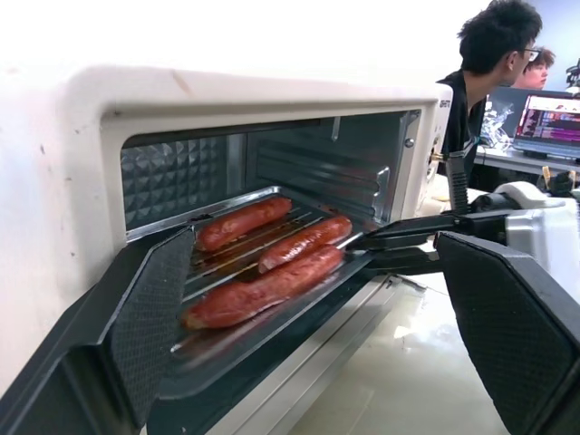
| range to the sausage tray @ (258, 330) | 208 mm. |
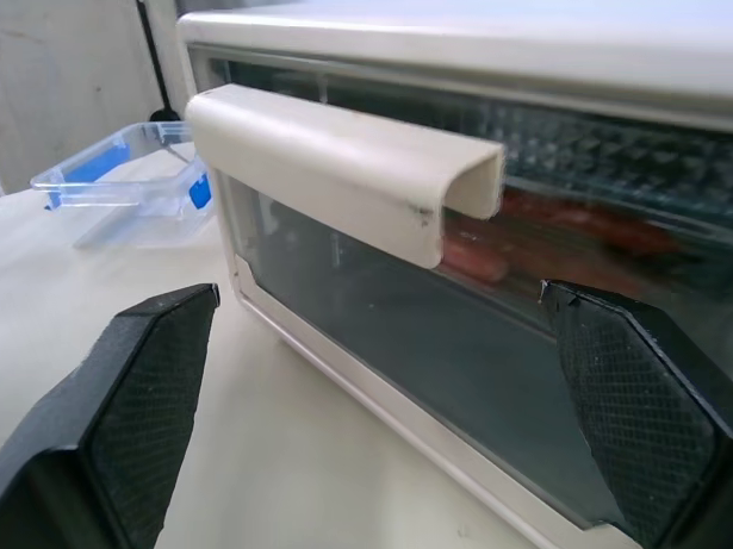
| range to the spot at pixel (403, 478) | 226 mm. |
